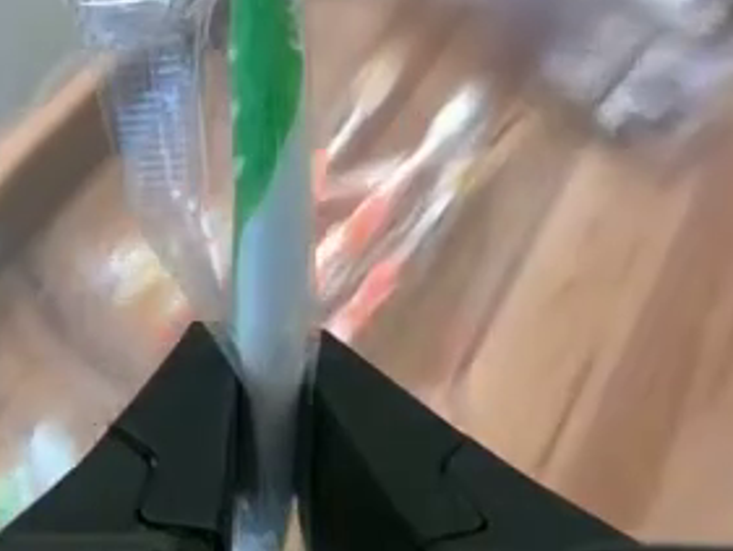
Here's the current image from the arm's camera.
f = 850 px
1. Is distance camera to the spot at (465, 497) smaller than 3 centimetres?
no
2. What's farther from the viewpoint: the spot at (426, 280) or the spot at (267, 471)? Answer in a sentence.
Comparing the spot at (426, 280) with the spot at (267, 471), the object at greater depth is the spot at (426, 280).
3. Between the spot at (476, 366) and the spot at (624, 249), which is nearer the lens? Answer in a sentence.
Of the spot at (476, 366) and the spot at (624, 249), the one nearer the lens is the spot at (476, 366).
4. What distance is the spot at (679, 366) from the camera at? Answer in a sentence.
The distance between the lens and the spot at (679, 366) is 42.4 centimetres.
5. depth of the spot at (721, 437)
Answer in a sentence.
Along the camera's viewing axis, the spot at (721, 437) is 41.4 centimetres out.
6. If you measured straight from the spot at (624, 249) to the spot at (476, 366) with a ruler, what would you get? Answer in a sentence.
In the real scene, the spot at (624, 249) and the spot at (476, 366) are separated by 11.0 centimetres, point to point.
